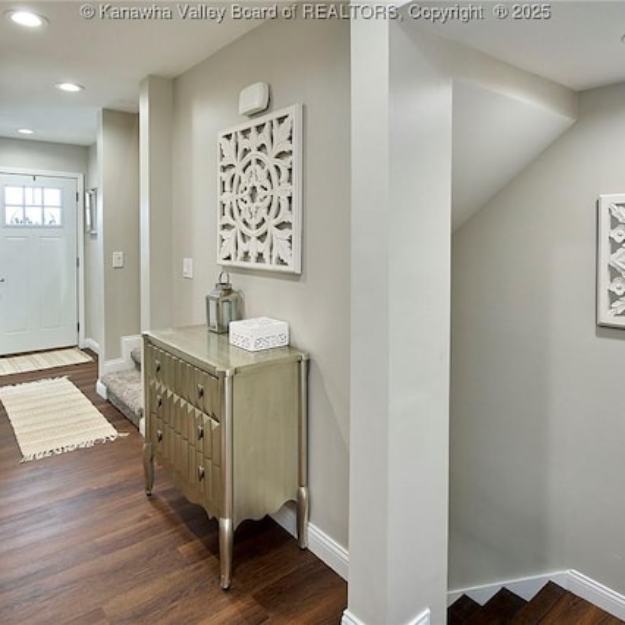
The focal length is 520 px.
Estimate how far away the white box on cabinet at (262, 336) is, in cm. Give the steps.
Edges: (228, 338), (290, 330)
Physical span ≈ 27.9 cm
Apparent span = √((290 − 228)² + (338 − 330)²) = 63 px
Depth = focal length × physical span ÷ apparent span = 520 × 27.9 ÷ 63 = 230.3 cm
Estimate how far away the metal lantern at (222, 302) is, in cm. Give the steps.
Edges: (224, 270), (223, 334)
Physical span ≈ 32.4 cm
Apparent span = √((224 − 223)² + (334 − 270)²) = 64 px
Depth = focal length × physical span ÷ apparent span = 520 × 32.4 ÷ 64 = 263.2 cm
